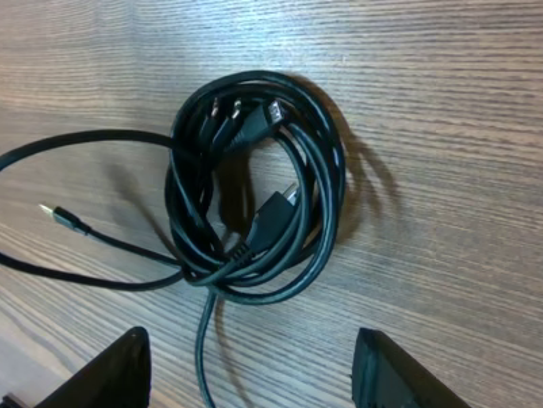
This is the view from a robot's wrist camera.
| the point at (268, 335) depth estimate (centimetres) | 27.8 |
| extra camera distance the point at (0, 100) compared to the point at (179, 227) (centimetres) | 14.3 |
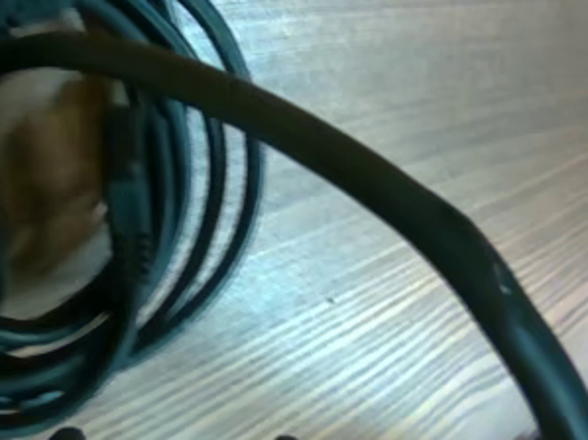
| the point at (229, 34) depth estimate (centimetres) | 16.6 |
